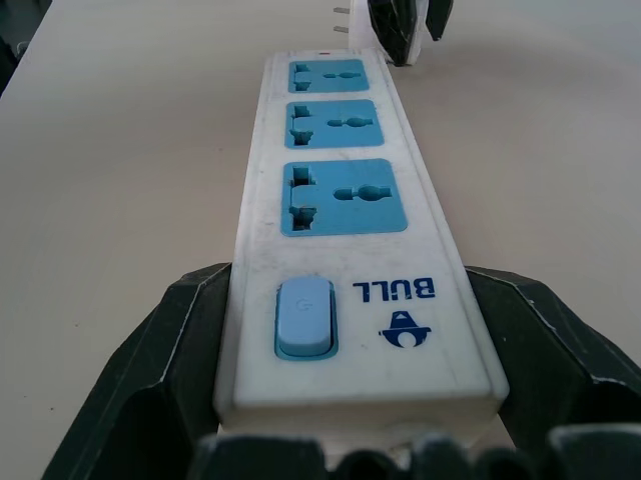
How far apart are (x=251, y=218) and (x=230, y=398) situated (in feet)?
0.154

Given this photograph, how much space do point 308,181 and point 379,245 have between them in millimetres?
34

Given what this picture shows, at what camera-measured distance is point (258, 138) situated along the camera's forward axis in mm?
131

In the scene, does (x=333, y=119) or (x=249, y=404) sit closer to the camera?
(x=249, y=404)

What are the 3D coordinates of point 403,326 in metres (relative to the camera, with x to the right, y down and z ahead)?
(0.017, 0.017, 0.078)

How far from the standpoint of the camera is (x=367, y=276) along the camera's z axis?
0.087 m

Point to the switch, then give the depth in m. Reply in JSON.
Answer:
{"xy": [303, 318], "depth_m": 0.077}

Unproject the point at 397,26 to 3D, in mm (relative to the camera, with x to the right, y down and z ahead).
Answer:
(41, -107, 196)

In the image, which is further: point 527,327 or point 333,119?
point 333,119

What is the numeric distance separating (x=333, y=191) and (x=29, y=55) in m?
0.264

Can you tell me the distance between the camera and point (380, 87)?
153 millimetres

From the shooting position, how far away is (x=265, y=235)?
0.097 metres

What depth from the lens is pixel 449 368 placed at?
72 millimetres

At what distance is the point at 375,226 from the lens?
0.322 ft

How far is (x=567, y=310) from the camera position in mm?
66

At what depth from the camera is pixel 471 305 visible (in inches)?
3.19

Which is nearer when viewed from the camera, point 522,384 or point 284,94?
point 522,384
